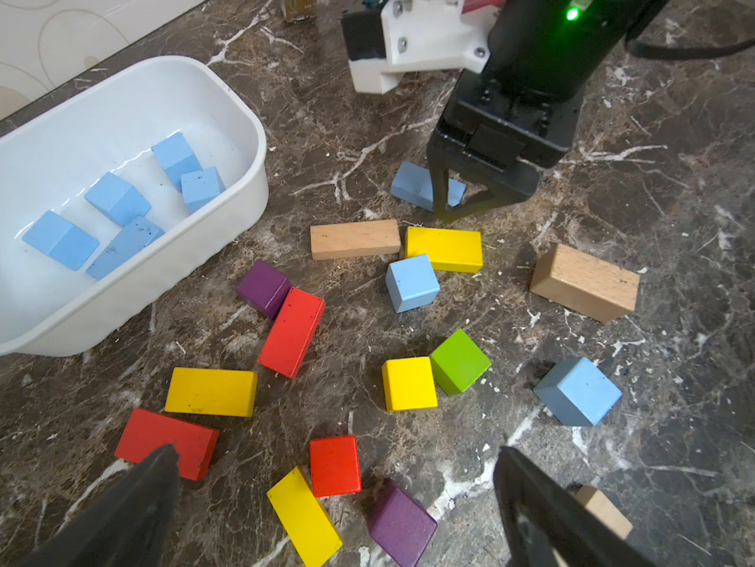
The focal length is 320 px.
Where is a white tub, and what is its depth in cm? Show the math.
Pixel: (162, 285)
Edges: (34, 119), (142, 308)
Size in pixels = √((142 - 34)² + (308 - 119)²) = 218 px
Physical size ≈ 16.8 cm
Depth = focal length × physical size / size in pixels = 320 × 16.8 / 218 = 24.7 cm
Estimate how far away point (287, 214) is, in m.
0.294
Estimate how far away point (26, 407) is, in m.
0.239
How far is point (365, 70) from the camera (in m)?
0.207
